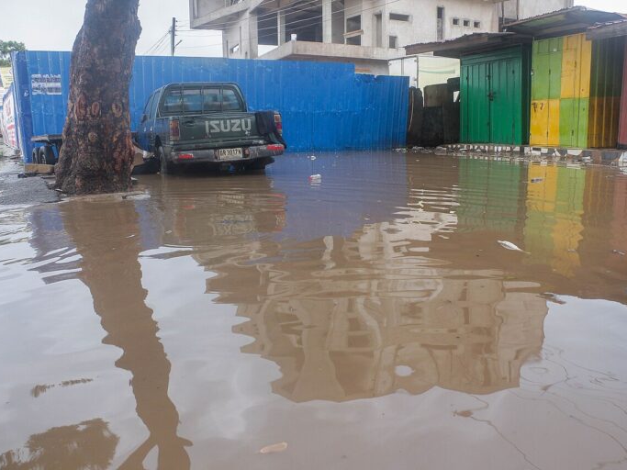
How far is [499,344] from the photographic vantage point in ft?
8.35

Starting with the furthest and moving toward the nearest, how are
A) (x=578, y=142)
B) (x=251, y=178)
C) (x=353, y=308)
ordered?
(x=578, y=142) → (x=251, y=178) → (x=353, y=308)

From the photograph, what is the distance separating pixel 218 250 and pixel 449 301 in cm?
193

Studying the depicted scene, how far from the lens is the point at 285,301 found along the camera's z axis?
3160 mm

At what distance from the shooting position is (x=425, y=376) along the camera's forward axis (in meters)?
2.25

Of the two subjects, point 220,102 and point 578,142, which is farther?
point 578,142

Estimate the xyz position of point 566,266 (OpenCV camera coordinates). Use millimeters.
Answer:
(1645, 206, 3759)

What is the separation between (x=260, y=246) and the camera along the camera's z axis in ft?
14.6

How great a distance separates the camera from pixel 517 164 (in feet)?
38.3

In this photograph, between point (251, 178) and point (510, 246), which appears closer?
point (510, 246)

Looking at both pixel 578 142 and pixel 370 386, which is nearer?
pixel 370 386

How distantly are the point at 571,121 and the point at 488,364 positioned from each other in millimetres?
12603

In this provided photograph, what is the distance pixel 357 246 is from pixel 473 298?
1.38 metres

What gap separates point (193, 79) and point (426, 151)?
6.69 metres

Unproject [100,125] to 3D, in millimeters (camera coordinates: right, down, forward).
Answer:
(-2849, -1468, 7883)

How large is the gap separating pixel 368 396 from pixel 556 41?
13.6m

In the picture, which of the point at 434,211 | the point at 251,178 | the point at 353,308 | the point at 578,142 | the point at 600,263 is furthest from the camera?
the point at 578,142

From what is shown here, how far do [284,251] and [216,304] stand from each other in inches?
47.4

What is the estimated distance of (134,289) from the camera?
350 centimetres

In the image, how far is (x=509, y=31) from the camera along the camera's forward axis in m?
13.6

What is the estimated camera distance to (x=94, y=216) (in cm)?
614

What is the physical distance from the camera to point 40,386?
88.9 inches

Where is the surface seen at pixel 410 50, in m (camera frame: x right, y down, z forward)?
(2.74, -5.20, 16.38)
